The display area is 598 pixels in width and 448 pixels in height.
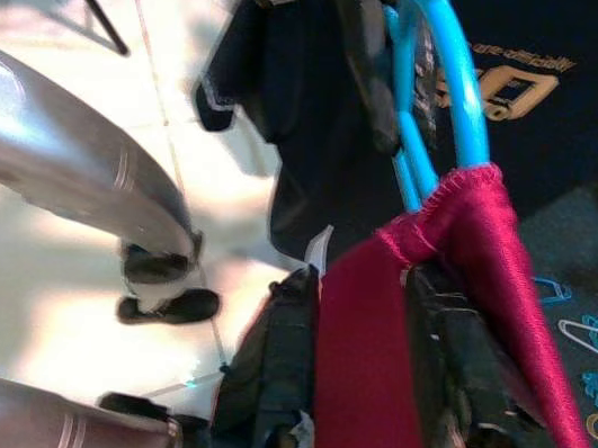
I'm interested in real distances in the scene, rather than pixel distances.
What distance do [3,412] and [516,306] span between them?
13.42 inches

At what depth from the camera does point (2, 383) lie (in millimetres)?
319

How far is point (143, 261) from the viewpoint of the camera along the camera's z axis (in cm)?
53.8

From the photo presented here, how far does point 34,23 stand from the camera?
99.3 cm

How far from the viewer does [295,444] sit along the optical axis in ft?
0.205

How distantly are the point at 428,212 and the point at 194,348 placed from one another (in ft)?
2.667

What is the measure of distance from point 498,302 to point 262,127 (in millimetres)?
452

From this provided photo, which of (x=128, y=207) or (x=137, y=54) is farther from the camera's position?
(x=137, y=54)

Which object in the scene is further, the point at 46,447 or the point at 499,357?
the point at 46,447

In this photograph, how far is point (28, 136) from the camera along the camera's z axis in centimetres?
32.2

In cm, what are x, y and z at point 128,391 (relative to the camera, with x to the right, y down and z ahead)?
(-29.7, 29.3, 80.3)

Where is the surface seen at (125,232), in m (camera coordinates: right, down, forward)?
(-0.166, 0.008, 0.441)

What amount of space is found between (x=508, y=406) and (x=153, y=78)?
41.59 inches

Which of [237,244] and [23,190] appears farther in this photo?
[237,244]

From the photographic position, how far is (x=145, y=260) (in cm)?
53.8

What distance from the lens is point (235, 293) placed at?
88.0 centimetres

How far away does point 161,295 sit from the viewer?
0.625m

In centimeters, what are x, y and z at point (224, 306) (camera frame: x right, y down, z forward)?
(-14.0, 15.7, 86.9)

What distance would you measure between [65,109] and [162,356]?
585 millimetres

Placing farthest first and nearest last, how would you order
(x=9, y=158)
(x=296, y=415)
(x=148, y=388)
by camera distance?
1. (x=148, y=388)
2. (x=9, y=158)
3. (x=296, y=415)

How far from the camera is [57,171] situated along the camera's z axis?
34.8 cm

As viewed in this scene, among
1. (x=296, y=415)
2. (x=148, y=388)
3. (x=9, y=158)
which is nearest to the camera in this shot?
(x=296, y=415)

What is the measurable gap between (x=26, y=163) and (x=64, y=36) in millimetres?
817
